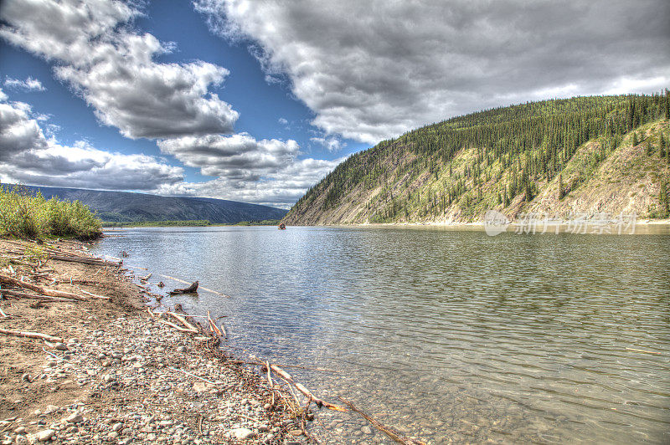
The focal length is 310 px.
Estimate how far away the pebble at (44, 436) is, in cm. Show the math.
Edge pixels: (36, 437), (55, 432)
Actual span ≈ 34.3 cm
Span in pixels = √((55 - 36)² + (437 - 432)²) = 20 px
Distance from the camera = focal length · actual span / span in pixels = 310 · 34.3 / 20 = 531.6 cm
